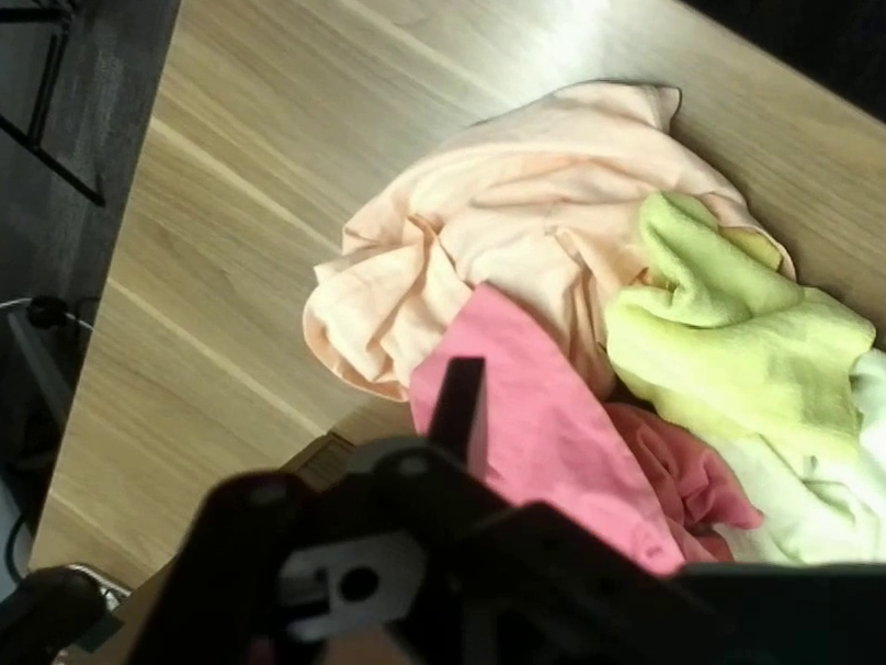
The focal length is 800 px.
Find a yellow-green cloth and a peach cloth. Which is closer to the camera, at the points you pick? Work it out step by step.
Yellow-green cloth: at (737, 344), depth ≈ 44.9 cm
Peach cloth: at (508, 212), depth ≈ 49.8 cm
Depths: 44.9 < 49.8
Answer: yellow-green cloth
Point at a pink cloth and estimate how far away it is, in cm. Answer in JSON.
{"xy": [693, 481], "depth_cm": 51.6}
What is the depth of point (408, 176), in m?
0.549
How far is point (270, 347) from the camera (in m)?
0.678
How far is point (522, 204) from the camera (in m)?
0.500
